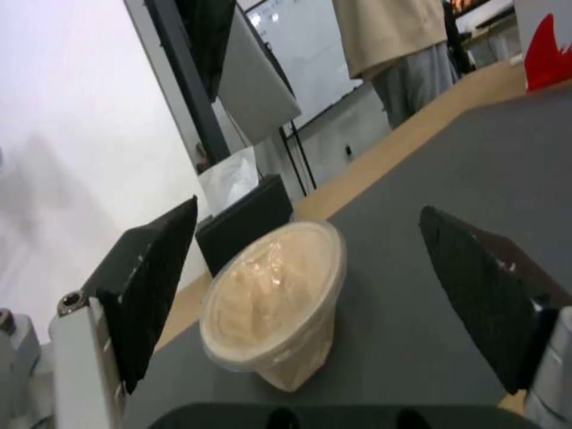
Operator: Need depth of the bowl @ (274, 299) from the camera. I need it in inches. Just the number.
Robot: 14.2
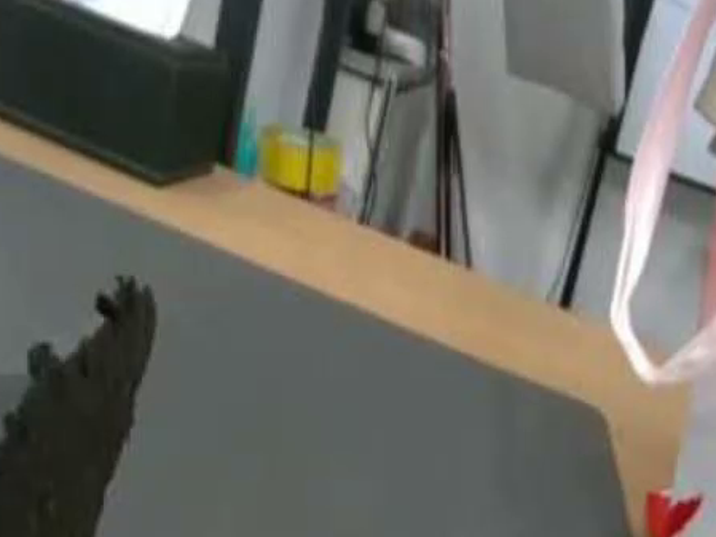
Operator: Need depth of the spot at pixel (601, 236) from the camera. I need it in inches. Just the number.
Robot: 115.6
